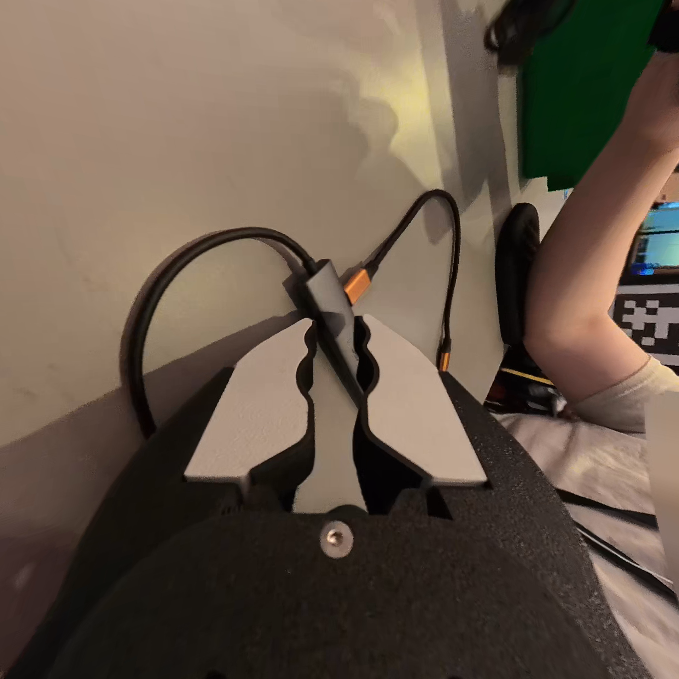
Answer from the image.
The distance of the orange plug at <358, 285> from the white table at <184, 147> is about 9.4 cm.
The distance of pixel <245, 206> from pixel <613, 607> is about 43.1 cm.
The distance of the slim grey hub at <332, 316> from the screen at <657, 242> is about 699.0 cm.
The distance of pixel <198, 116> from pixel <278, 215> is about 4.2 cm.
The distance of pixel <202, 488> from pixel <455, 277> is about 25.3 cm.
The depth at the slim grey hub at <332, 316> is 14.2 cm.
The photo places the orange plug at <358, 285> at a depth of 15.6 cm.
